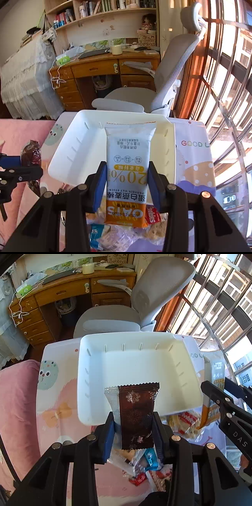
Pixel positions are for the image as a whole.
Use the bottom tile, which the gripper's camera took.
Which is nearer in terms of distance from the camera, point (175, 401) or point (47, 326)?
point (175, 401)

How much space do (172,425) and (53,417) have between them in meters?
0.344

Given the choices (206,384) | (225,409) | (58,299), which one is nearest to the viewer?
(225,409)

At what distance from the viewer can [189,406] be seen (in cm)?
31.3

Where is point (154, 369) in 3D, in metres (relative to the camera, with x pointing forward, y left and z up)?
(0.386, -0.095, 0.035)

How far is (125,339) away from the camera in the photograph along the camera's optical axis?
1.165ft

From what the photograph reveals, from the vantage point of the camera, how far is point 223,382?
0.138 m

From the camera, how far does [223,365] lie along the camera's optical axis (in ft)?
0.438

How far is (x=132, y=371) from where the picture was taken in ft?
1.234

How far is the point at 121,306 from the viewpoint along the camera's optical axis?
799 millimetres

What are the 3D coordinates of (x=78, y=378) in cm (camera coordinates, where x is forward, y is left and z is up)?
(26.1, 11.0, 0.4)

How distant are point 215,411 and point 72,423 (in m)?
0.343

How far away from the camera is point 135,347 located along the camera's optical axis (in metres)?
0.394

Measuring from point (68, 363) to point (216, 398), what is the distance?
1.346 ft

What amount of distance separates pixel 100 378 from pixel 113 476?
0.293 metres

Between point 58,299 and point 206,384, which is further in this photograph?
point 58,299

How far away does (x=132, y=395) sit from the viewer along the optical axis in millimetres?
101
